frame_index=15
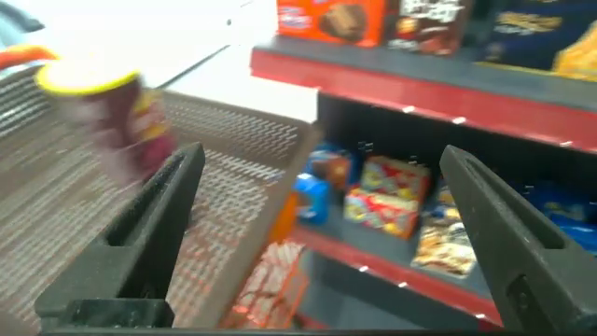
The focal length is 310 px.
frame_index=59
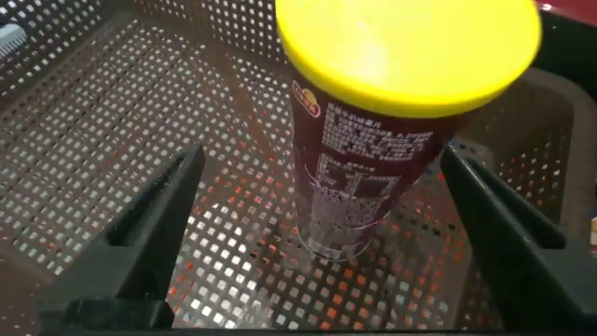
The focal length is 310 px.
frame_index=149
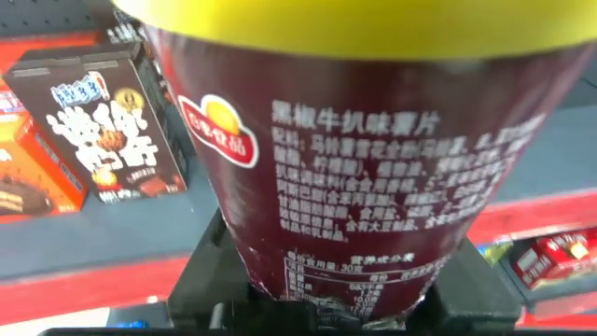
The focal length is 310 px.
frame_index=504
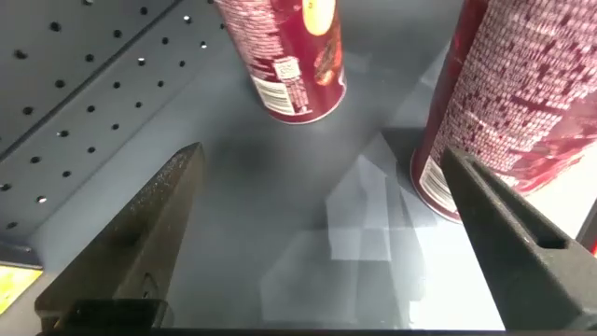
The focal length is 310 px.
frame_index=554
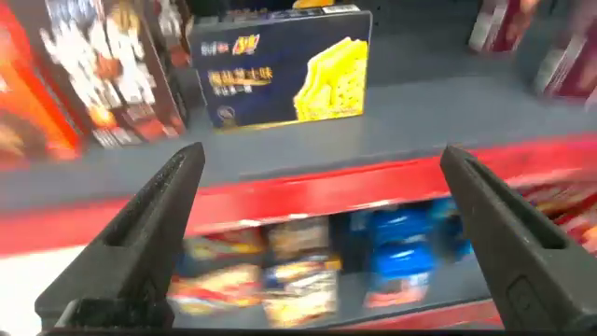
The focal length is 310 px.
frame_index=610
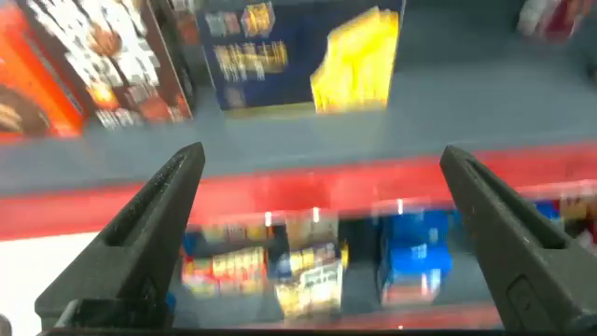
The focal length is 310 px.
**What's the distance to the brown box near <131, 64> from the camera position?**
approximately 10 in

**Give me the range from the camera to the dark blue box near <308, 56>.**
approximately 10 in

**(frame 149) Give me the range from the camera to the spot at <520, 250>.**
approximately 26 in

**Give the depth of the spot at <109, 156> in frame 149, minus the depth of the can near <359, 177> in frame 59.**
5 in

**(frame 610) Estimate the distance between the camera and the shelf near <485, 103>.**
approximately 12 in

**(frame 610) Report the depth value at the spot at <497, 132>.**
approximately 10 in

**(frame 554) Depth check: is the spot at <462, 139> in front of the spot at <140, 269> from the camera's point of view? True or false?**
false

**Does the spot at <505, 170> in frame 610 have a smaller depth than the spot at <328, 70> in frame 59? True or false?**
false

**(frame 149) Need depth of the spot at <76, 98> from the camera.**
approximately 9 in

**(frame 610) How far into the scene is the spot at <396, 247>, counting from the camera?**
approximately 20 in

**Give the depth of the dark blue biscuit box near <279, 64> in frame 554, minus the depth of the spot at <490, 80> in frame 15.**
-4 in

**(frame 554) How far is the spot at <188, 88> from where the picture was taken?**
approximately 15 in

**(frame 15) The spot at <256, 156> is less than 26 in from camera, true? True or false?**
true

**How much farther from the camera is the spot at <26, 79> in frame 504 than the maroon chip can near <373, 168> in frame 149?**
5 in

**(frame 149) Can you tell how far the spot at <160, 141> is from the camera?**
approximately 11 in

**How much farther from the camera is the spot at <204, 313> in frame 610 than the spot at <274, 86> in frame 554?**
11 in

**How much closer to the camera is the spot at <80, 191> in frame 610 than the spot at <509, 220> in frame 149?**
3 in

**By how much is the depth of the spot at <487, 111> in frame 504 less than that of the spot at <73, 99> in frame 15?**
4 in

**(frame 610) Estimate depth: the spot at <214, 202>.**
approximately 10 in

